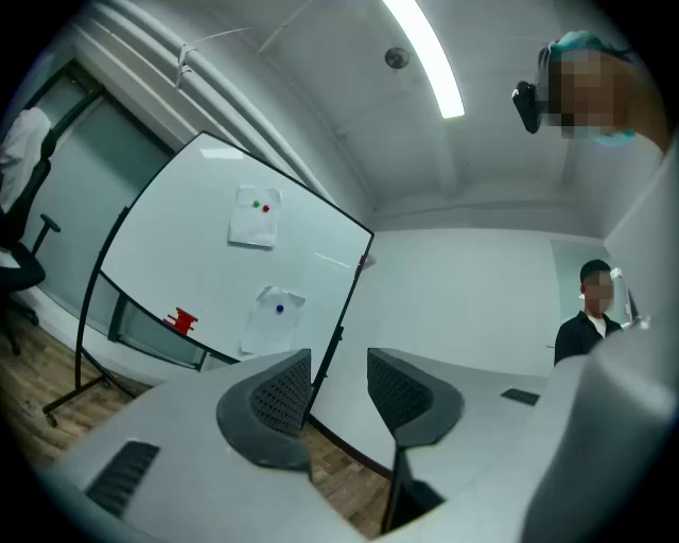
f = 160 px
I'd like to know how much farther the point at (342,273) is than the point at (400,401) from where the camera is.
73.3 cm

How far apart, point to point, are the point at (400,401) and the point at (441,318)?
139.8 cm

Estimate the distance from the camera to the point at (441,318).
116.9 cm

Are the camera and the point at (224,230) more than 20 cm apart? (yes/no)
Yes

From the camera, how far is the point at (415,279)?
153.0 cm

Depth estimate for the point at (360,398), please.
115.2 cm

